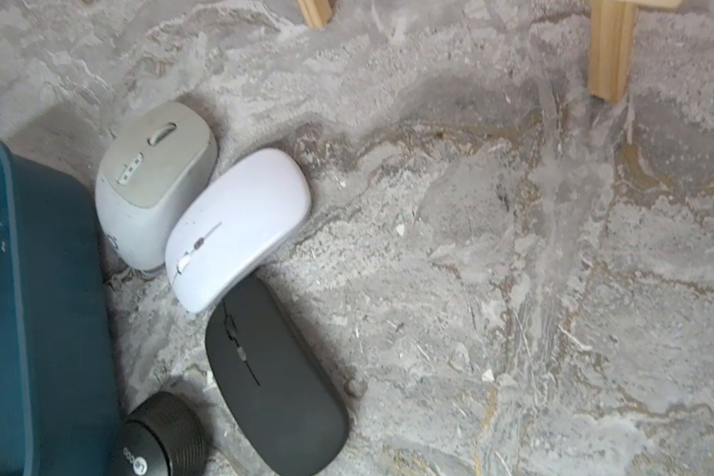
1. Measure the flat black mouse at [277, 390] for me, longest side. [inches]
4.3 inches
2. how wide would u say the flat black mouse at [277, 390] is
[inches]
2.4 inches
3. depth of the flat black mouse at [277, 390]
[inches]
10.3 inches
